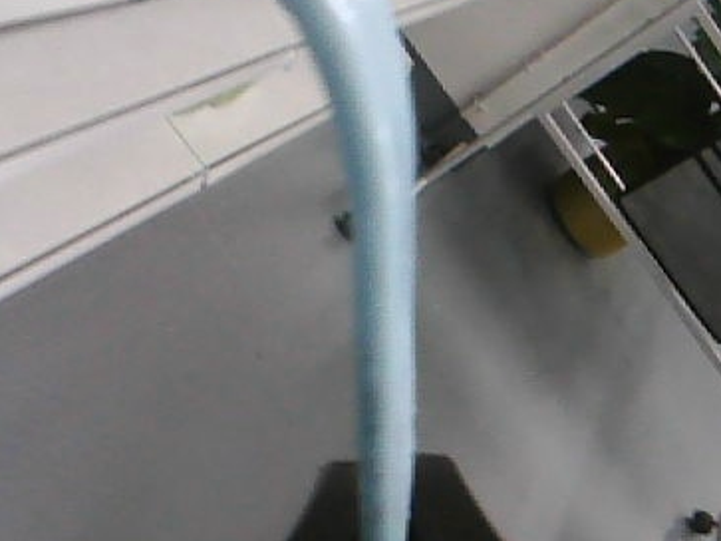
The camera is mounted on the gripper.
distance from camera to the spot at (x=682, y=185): 194.9 centimeters
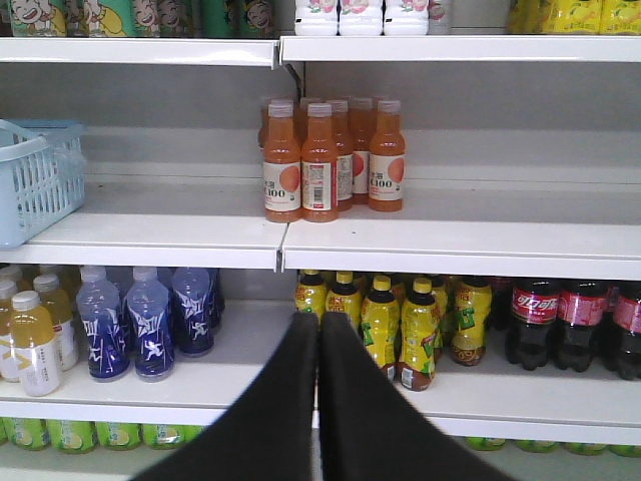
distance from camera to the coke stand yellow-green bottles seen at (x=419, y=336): 85.2 centimeters
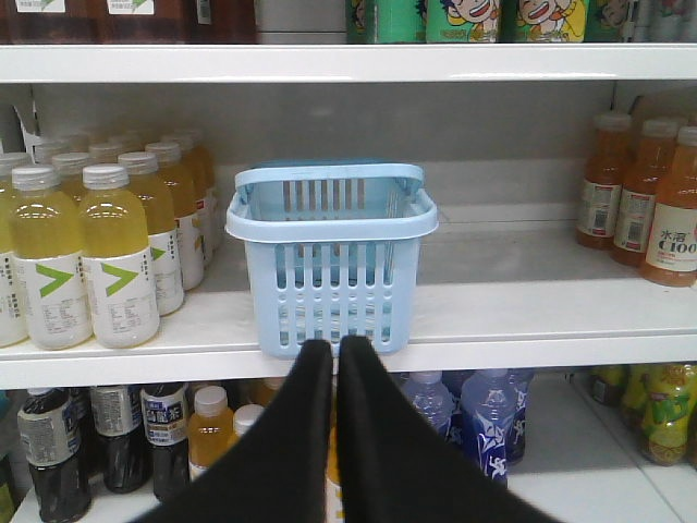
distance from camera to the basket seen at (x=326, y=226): 46.4 centimeters
